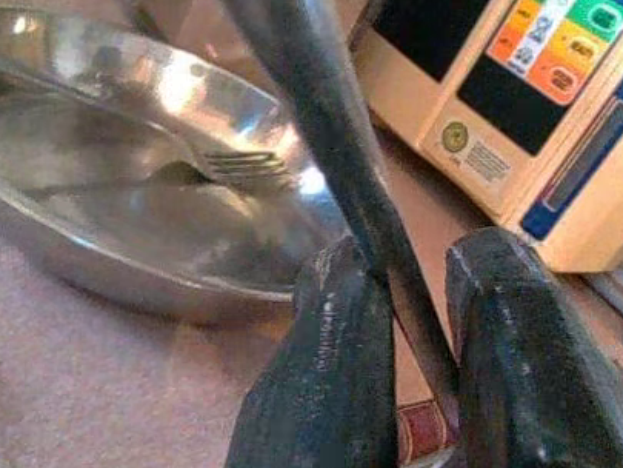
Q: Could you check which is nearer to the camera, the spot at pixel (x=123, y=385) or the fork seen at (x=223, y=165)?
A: The spot at pixel (x=123, y=385)
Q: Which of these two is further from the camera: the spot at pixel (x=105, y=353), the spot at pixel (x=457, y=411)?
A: The spot at pixel (x=105, y=353)
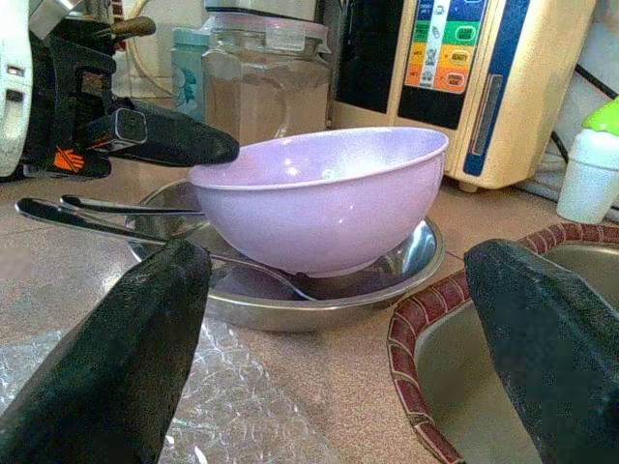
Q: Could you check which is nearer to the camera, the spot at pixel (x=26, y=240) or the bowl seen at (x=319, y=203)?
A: The bowl seen at (x=319, y=203)
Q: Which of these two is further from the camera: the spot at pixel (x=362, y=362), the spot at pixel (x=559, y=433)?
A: The spot at pixel (x=362, y=362)
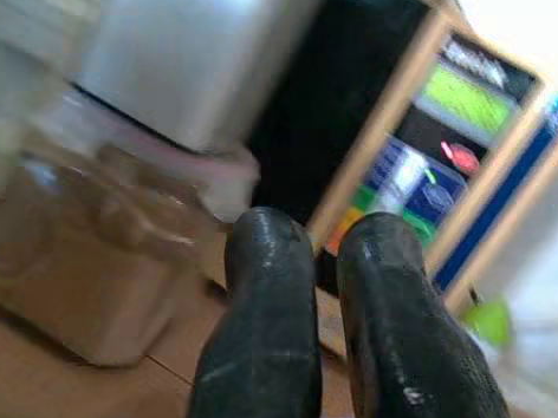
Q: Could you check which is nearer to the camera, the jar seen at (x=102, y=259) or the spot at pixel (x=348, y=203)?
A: The jar seen at (x=102, y=259)
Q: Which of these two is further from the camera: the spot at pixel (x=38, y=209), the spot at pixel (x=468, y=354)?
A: The spot at pixel (x=38, y=209)
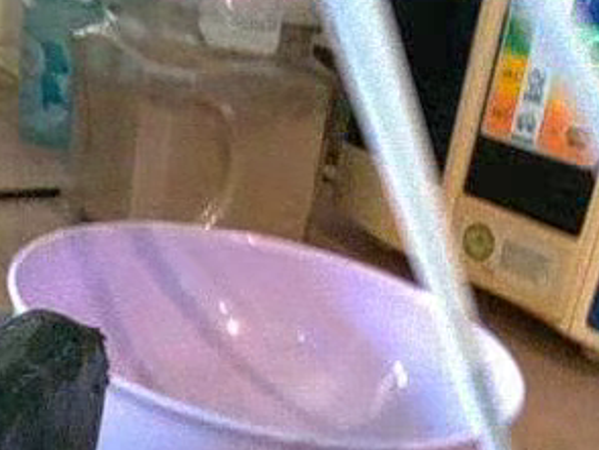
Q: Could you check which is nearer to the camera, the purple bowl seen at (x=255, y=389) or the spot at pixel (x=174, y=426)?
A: The spot at pixel (x=174, y=426)
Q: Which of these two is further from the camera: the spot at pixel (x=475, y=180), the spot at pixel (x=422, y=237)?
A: The spot at pixel (x=475, y=180)
